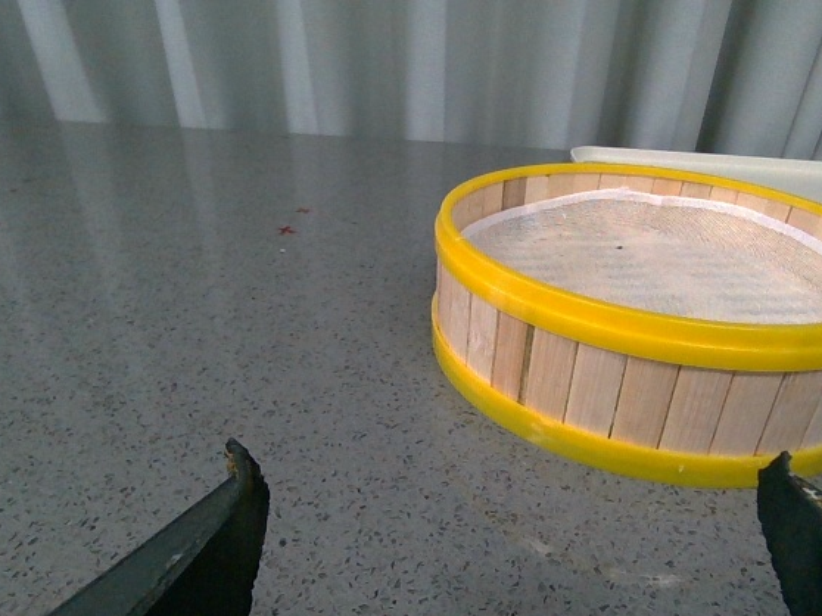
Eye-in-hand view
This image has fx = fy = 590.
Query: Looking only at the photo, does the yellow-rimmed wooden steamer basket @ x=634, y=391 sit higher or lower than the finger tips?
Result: The yellow-rimmed wooden steamer basket @ x=634, y=391 is higher in the photo.
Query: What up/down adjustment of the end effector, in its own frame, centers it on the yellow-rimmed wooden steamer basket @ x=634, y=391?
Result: Go 4.1 cm down.
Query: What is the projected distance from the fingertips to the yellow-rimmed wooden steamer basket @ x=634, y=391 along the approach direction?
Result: Around 9.4 cm forward.
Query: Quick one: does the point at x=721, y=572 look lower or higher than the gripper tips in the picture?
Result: In the picture, the point at x=721, y=572 appears lower than the gripper tips.
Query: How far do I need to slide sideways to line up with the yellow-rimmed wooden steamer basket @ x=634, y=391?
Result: I'd say 5.3 cm right.
